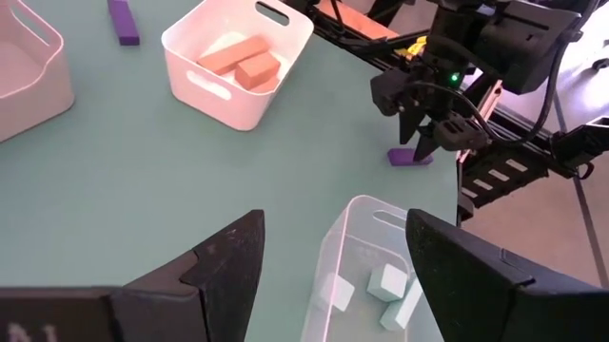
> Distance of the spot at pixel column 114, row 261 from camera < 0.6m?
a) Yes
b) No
a) Yes
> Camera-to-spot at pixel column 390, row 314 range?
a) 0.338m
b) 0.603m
a) 0.338m
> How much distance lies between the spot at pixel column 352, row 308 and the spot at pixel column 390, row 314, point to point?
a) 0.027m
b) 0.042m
b) 0.042m
